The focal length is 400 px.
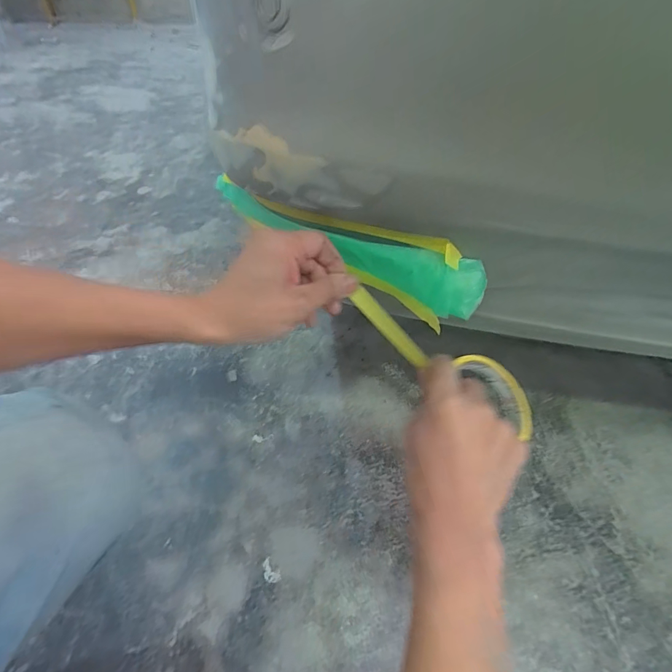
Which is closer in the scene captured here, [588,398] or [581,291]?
[581,291]

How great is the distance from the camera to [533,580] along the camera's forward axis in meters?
0.57

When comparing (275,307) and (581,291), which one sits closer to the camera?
(275,307)

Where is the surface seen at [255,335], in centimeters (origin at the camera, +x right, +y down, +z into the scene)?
(-6.4, -0.1, 31.4)

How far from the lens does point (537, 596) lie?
0.55 metres

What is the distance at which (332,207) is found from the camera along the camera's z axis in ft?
1.07

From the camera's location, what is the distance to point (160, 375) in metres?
0.79

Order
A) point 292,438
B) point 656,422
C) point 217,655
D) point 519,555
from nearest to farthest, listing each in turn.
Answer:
point 217,655 < point 519,555 < point 292,438 < point 656,422

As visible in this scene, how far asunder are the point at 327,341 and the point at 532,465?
1.499ft

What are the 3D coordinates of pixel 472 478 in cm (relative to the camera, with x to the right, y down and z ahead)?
(9.5, 9.9, 28.0)

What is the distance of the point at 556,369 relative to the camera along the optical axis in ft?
2.79

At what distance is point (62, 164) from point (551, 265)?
6.112 ft

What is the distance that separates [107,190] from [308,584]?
4.531 feet

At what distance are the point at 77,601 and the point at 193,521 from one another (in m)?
0.16

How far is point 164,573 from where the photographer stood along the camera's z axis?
0.55 m

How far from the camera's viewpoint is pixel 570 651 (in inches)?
20.10

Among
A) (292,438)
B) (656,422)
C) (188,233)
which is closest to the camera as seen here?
(292,438)

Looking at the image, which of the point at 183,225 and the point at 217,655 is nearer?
the point at 217,655

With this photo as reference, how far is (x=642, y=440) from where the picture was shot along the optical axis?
0.74 metres

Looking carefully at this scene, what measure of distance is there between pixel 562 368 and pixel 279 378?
60.5cm

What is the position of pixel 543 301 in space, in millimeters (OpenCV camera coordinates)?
(190, -32, 362)

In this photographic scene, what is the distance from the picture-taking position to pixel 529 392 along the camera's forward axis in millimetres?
813

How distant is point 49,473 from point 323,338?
2.069 ft
